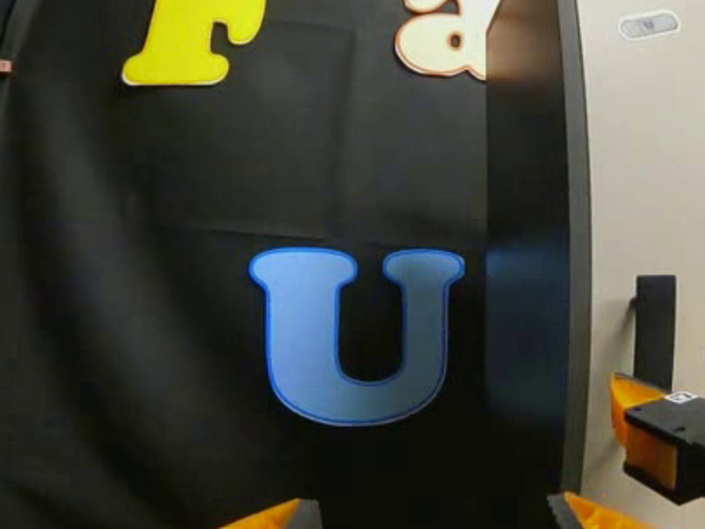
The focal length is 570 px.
### Find the distance between pixel [93, 103] and the camera.
Approx. 0.795 m.

### how far is it pixel [359, 282] to pixel [192, 404]
Approx. 0.325 m.

### Let me know the depth of pixel [194, 84].
Approx. 0.810 m.

### Between pixel [192, 404] and pixel [678, 268], which is nearer the lens?
Pixel [678, 268].

### Let me know the depth of pixel [564, 178].
Approx. 0.379 m.

### Give the depth of pixel [28, 119] relative to the camera.
Approx. 0.783 m.

### For this image, determine the depth of pixel [359, 282].
Approx. 0.809 m.

### Compute the norm of the vector from pixel [28, 119] to pixel [678, 268].
Approx. 0.930 m.

